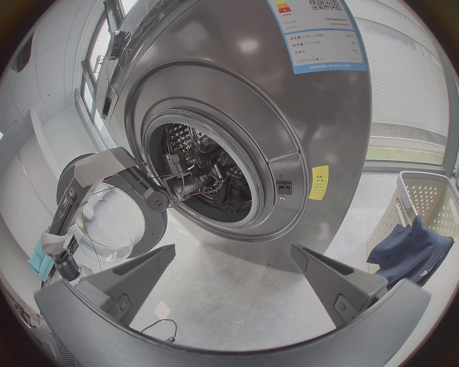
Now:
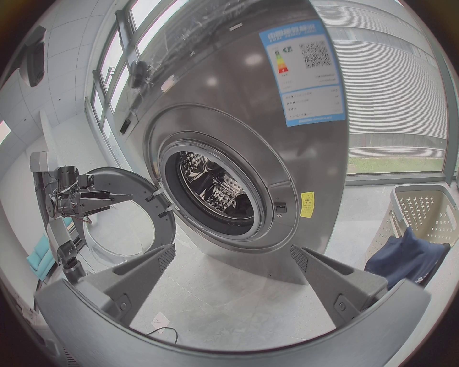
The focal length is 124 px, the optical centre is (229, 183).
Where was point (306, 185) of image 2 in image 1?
[319, 156]
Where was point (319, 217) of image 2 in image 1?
[332, 200]
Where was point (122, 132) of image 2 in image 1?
[106, 114]
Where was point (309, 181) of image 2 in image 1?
[323, 151]
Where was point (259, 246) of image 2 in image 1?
[258, 234]
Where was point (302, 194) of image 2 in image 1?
[313, 169]
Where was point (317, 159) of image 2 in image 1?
[335, 119]
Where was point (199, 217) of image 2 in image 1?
[191, 203]
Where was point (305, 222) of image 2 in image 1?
[313, 206]
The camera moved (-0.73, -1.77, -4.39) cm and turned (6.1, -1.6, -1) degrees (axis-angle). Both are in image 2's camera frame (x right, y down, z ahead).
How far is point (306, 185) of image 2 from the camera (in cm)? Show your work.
Same point in image 1: (319, 156)
Lens distortion: too large to triangulate
Estimated depth: about 15.7 cm
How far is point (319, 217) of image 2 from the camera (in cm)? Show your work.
Same point in image 1: (332, 200)
Lens distortion: too large to triangulate
Estimated depth: about 17.4 cm
